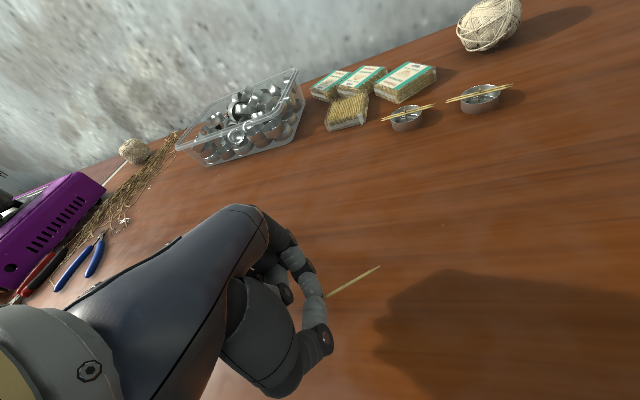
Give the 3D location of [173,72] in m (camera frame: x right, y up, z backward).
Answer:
(-0.375, 0.326, -0.631)

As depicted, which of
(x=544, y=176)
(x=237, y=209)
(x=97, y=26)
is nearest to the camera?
(x=237, y=209)

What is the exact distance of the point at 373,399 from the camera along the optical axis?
154 mm

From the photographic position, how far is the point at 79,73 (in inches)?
26.43

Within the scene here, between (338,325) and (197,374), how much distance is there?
0.464 feet

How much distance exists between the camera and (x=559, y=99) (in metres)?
0.25

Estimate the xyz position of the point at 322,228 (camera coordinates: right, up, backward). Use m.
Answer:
(0.003, -0.030, -0.262)

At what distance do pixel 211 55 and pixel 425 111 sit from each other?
0.53 meters

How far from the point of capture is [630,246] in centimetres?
15.2

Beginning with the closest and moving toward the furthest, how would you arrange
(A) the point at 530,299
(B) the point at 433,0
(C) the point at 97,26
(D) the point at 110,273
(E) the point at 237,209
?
1. (E) the point at 237,209
2. (A) the point at 530,299
3. (D) the point at 110,273
4. (B) the point at 433,0
5. (C) the point at 97,26

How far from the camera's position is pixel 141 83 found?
0.67 meters

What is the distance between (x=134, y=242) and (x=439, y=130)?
19.13 inches

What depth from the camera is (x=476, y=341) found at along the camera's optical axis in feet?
0.50

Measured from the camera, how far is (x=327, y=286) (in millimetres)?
216

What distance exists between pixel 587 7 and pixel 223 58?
2.115ft

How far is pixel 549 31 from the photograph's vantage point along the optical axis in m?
0.33

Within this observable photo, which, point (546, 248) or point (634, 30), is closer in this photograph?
point (546, 248)

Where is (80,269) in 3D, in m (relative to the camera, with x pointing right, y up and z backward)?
(-0.410, -0.119, -0.422)

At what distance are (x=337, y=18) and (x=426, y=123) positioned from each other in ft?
1.13

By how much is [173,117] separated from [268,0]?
0.45m

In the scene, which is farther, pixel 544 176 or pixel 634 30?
pixel 634 30

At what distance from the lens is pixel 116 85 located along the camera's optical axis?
683mm

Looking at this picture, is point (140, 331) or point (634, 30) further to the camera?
point (634, 30)
